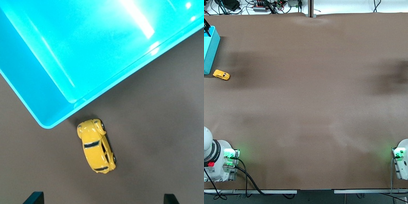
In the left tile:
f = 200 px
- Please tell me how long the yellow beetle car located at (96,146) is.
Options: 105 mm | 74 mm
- 105 mm
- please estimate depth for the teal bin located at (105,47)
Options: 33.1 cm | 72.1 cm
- 33.1 cm
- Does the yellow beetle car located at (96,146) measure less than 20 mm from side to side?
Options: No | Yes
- No
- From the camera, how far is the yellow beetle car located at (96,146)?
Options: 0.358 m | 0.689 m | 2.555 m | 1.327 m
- 0.358 m
